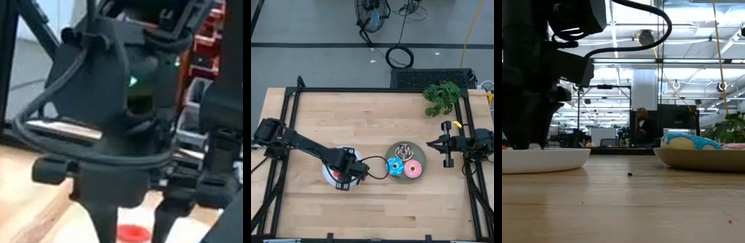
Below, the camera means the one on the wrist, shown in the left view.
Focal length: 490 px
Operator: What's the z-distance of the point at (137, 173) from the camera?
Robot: About 37.3 cm
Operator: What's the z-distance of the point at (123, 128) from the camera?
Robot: About 36.9 cm
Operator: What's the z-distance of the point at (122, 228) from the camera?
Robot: About 52.3 cm
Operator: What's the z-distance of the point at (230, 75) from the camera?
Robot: About 67.6 cm
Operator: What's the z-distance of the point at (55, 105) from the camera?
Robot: About 36.2 cm
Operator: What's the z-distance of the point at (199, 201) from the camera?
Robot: About 43.0 cm
